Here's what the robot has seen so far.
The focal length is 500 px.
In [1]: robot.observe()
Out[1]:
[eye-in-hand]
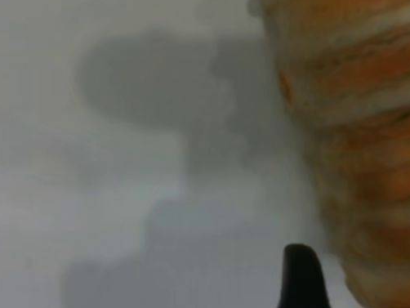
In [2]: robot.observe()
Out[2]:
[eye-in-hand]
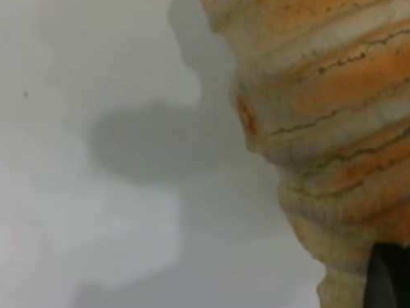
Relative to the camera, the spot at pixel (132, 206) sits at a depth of 199 mm.
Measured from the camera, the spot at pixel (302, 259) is 201 mm away.
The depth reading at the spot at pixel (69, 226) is 197 mm.
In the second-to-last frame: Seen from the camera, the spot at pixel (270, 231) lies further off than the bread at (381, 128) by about 36 mm.
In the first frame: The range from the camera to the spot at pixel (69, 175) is 177 mm.
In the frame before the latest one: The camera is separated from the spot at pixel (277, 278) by 106 mm.
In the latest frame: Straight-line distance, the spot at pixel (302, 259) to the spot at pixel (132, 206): 72 mm.
